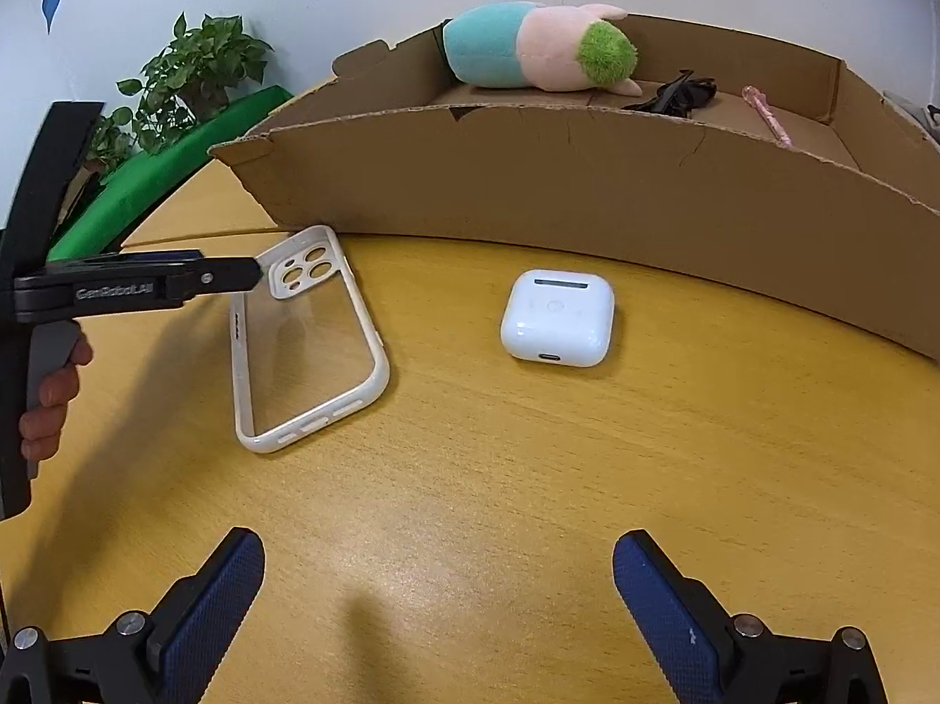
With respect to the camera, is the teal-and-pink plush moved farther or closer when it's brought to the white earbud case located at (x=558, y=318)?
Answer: Closer
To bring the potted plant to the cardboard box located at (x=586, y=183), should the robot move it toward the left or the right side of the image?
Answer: Right
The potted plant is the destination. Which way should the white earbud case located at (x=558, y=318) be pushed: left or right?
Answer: Left
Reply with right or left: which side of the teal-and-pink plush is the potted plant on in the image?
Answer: Left
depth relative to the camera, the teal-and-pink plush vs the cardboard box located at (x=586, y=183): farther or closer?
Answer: Farther
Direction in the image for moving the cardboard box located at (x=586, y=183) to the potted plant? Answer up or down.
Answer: Up
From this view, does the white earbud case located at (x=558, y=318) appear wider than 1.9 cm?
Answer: Yes
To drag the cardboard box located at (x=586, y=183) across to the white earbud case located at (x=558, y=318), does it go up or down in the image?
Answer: Down
